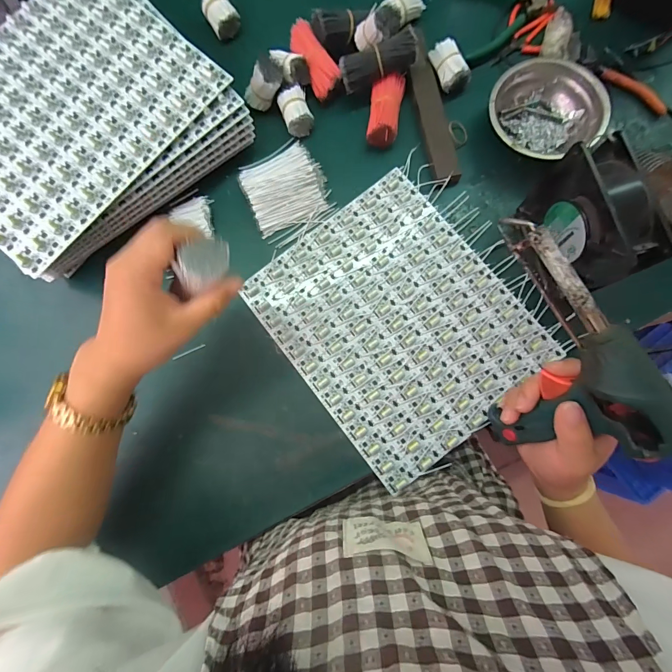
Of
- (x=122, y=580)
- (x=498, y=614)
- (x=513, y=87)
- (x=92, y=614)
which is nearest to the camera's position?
(x=498, y=614)

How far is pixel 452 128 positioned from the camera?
1.421ft

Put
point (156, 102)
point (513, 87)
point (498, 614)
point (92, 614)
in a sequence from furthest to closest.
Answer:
1. point (513, 87)
2. point (156, 102)
3. point (92, 614)
4. point (498, 614)

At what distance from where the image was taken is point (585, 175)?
303 millimetres

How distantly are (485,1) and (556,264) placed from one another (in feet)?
1.52

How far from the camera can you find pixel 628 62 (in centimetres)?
43.8

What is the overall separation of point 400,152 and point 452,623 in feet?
1.51

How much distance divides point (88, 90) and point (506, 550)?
22.31 inches

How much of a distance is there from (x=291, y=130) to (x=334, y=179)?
0.08 meters

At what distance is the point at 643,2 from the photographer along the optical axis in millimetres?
435

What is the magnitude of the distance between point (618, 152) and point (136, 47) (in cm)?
49.3

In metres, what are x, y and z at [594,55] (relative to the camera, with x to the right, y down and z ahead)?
(0.329, -0.357, 0.438)

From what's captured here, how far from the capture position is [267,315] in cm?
39.9

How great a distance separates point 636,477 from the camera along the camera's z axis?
2.634ft

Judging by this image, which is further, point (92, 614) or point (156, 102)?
point (156, 102)

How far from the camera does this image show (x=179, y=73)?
368 millimetres

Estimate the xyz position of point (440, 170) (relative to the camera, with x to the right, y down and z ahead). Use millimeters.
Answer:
(123, -196, 408)

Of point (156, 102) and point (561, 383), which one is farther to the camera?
point (156, 102)

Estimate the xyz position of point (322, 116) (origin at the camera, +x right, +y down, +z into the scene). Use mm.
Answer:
(-17, -279, 438)

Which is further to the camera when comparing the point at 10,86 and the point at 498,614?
the point at 10,86

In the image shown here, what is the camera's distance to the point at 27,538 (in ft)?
0.88

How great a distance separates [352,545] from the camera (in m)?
0.23

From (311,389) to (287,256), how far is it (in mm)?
159
